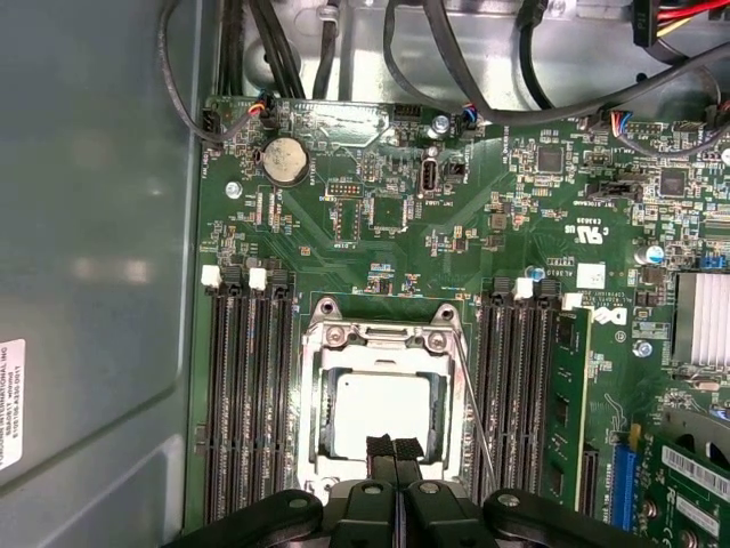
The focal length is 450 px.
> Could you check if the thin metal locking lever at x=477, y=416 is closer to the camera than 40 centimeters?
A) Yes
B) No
A)
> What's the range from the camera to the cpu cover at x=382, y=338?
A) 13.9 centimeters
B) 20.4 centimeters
B)
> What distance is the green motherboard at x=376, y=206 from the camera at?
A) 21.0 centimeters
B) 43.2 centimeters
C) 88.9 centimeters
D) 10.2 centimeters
A)
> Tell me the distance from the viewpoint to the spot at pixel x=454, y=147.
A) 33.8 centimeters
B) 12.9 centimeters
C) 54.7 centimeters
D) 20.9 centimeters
D)
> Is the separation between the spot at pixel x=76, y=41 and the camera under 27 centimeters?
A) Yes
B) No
A)
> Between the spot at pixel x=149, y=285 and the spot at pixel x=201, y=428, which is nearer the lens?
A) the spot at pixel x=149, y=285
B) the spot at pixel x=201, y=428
A)
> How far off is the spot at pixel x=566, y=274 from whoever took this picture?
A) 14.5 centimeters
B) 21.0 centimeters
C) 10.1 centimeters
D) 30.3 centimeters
B)
